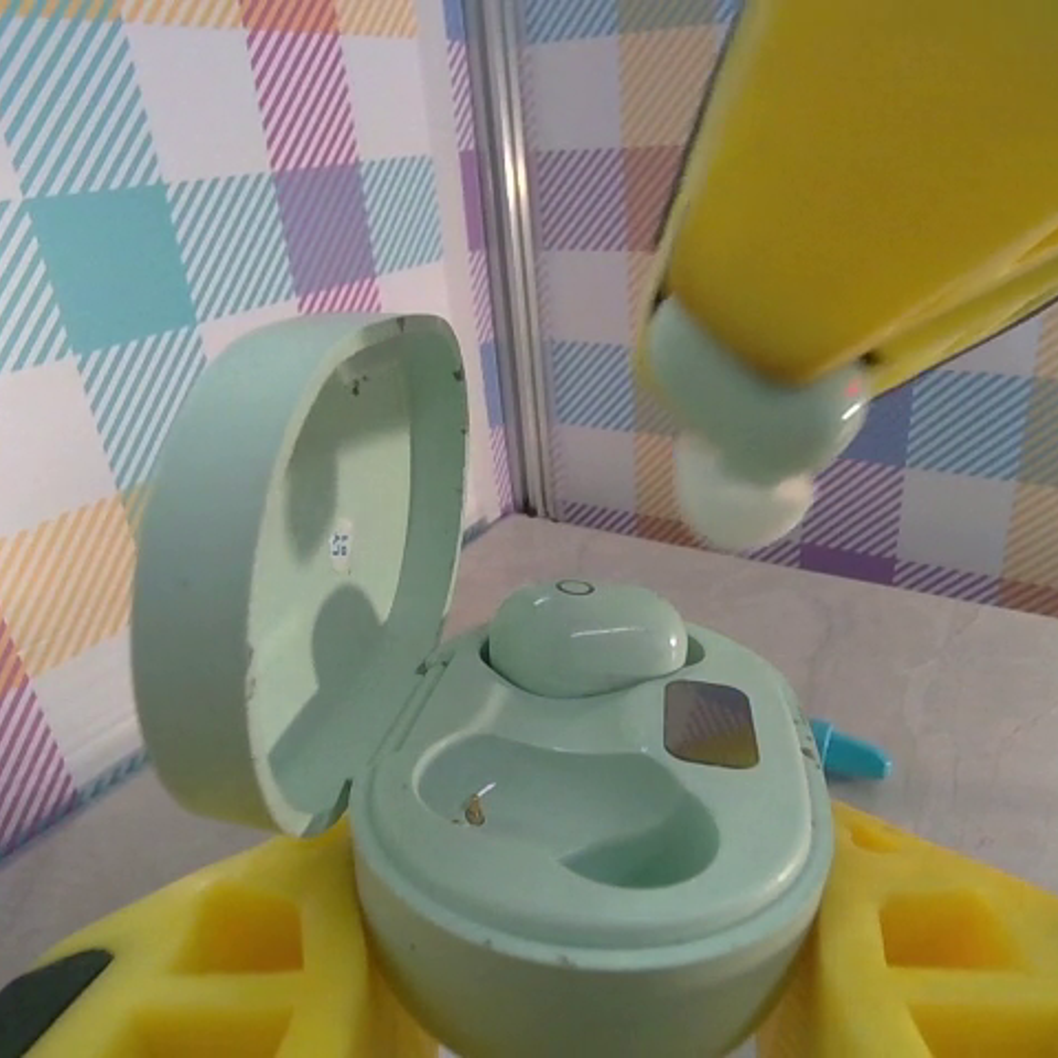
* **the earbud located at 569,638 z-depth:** 8.5 cm
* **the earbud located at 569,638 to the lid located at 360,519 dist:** 2.4 cm
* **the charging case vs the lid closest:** the charging case
